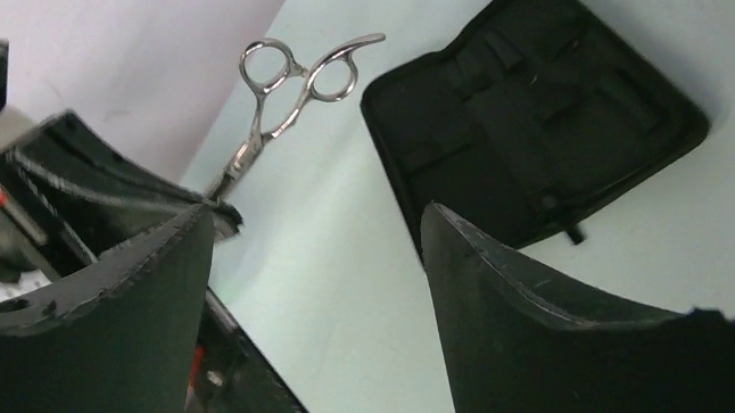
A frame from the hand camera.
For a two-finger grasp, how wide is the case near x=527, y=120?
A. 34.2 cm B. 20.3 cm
B
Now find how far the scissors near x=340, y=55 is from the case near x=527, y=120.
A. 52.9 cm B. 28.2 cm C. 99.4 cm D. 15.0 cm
B
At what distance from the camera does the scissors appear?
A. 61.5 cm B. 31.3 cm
A
